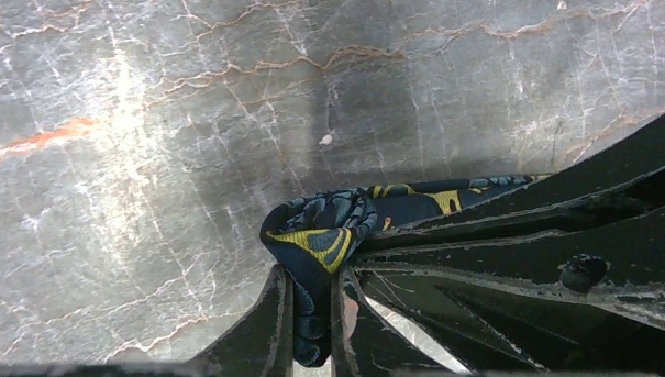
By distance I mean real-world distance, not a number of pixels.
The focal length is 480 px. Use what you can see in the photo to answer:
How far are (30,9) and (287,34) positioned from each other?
8.1 centimetres

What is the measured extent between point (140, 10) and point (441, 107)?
0.370ft

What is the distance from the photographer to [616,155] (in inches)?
4.32

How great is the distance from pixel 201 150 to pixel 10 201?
67 mm

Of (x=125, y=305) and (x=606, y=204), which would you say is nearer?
(x=606, y=204)

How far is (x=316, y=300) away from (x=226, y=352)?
0.038 metres

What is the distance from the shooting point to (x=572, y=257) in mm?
99

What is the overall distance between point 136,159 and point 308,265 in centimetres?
8.1

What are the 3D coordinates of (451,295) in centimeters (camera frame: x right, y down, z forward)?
(3.2, 2.9, 12.9)

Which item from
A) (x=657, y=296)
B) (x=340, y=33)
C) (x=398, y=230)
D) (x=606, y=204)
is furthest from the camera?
(x=340, y=33)

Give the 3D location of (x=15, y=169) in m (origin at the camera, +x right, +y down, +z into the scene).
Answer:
(-0.107, -0.006, 0.157)

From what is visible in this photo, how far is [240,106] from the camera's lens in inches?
6.68

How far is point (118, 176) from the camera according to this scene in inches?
6.49

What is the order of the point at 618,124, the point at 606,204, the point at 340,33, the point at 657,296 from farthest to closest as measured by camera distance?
the point at 618,124 → the point at 340,33 → the point at 606,204 → the point at 657,296

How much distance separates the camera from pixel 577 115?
0.203m

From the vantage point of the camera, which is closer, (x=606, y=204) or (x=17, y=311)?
(x=606, y=204)

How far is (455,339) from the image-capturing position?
5.59 inches

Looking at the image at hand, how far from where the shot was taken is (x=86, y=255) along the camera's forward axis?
0.168 m

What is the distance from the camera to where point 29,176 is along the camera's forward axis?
15.8 cm

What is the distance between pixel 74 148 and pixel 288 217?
7.8cm

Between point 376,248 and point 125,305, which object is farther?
point 125,305

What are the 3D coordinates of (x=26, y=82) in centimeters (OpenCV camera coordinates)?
(-9.9, -3.4, 15.2)

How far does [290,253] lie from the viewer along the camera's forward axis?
0.406ft
